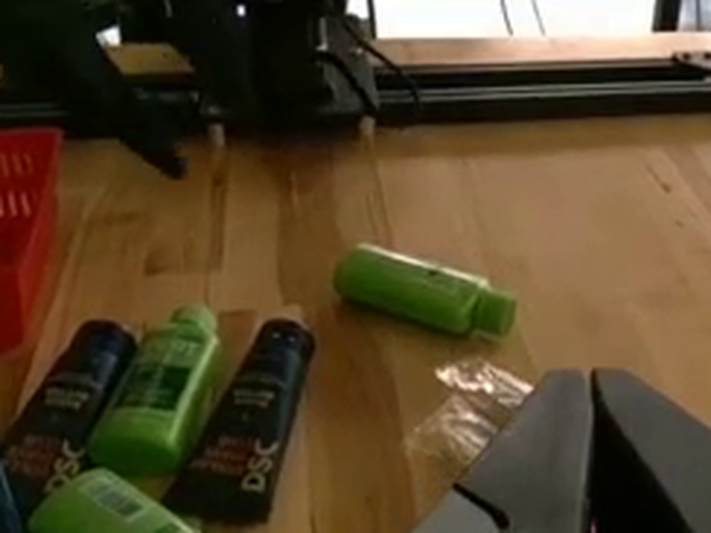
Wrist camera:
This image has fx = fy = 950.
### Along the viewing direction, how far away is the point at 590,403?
around 3.6 inches

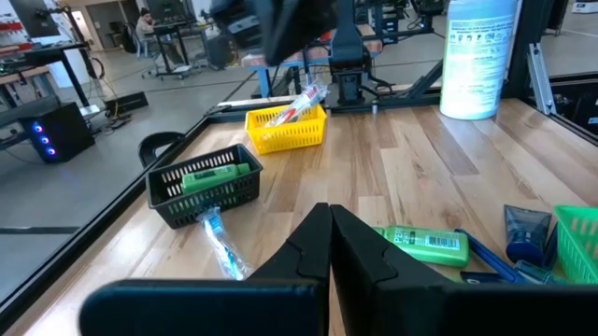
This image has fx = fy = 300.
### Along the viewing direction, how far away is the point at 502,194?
around 15.3 inches

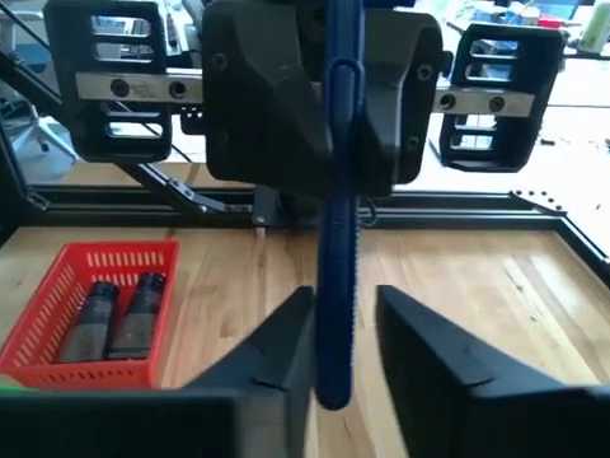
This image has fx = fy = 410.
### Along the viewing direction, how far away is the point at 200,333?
around 15.7 inches

